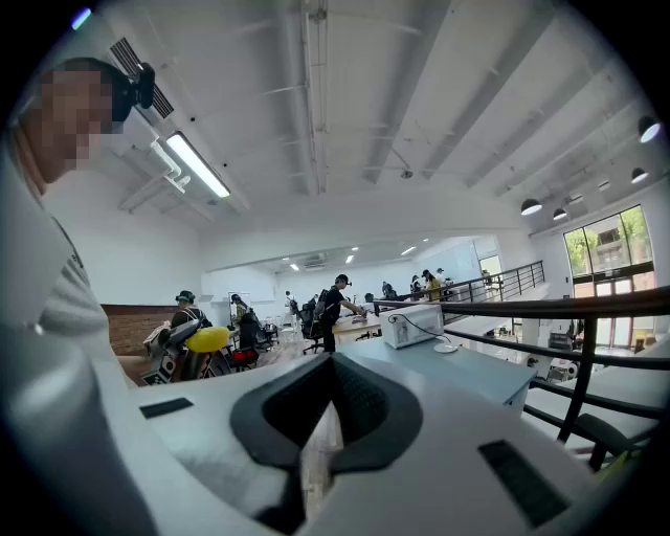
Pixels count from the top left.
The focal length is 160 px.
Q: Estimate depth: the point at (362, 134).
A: About 205.4 centimeters
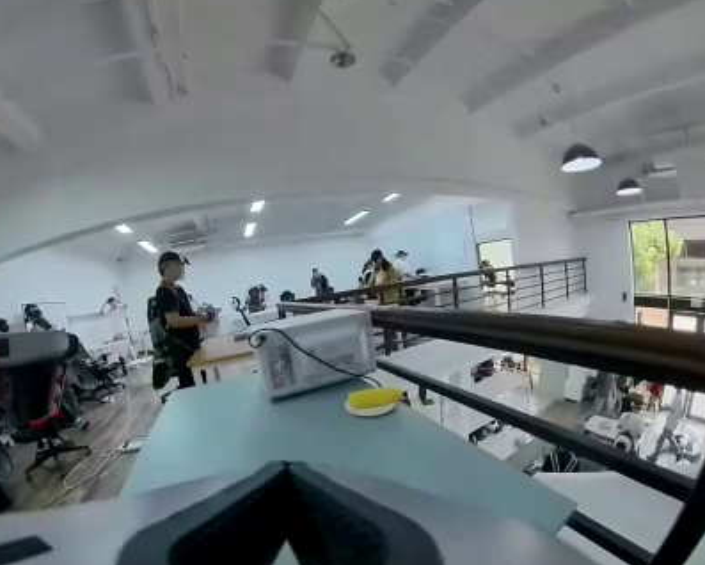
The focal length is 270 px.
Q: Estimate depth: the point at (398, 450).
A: About 53.7 centimeters
